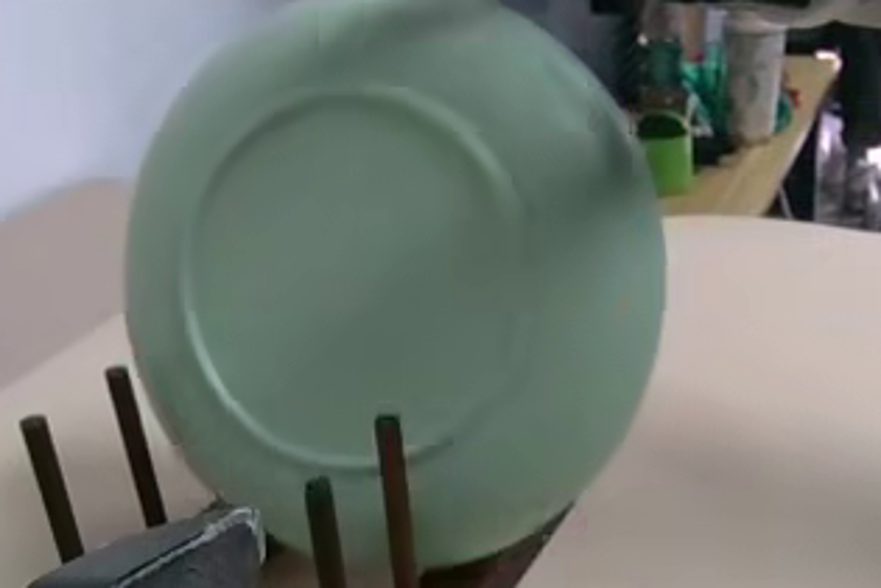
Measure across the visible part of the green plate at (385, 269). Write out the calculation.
True size ≈ 16.5 cm
Endpoints: (128, 250), (664, 291)
Size in the image = √((664 − 128)² + (291 − 250)²) = 538 px
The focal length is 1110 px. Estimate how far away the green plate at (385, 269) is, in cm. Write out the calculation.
Distance from the camera = focal length × true size / size in the image = 1110 × 16.5 / 538 = 34.0 cm
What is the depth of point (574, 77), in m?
0.326
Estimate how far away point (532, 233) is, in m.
0.325
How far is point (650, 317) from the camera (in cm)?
34.8
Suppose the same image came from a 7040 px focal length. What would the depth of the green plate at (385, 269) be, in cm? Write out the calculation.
Distance from the camera = focal length × true size / size in the image = 7040 × 16.5 / 538 = 215.9 cm
